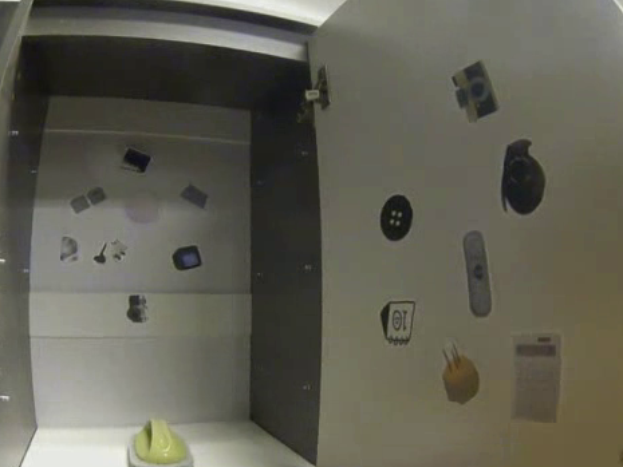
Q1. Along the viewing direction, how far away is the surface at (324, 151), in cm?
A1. 47.8 cm.

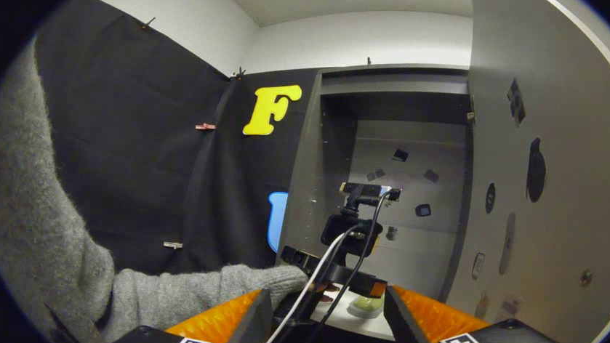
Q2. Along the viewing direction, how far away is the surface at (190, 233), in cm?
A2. 67.2 cm.

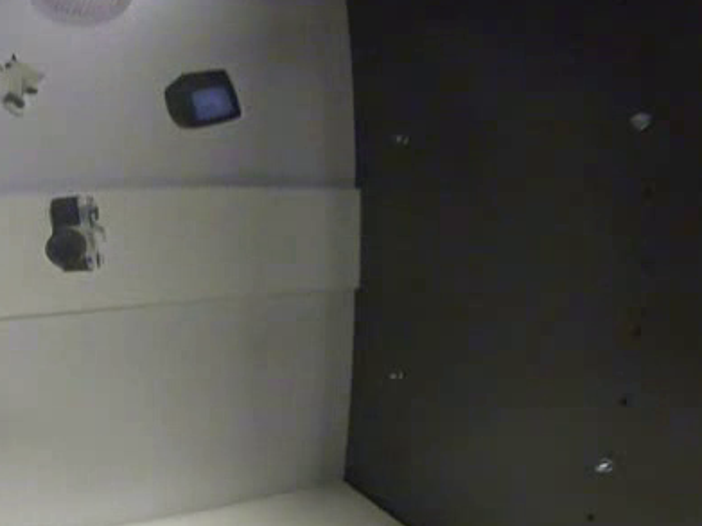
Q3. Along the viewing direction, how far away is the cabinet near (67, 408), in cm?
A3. 30.8 cm.

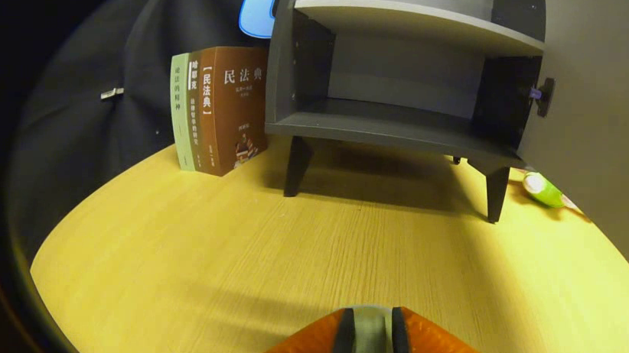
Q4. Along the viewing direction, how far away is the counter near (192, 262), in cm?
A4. 26.0 cm.

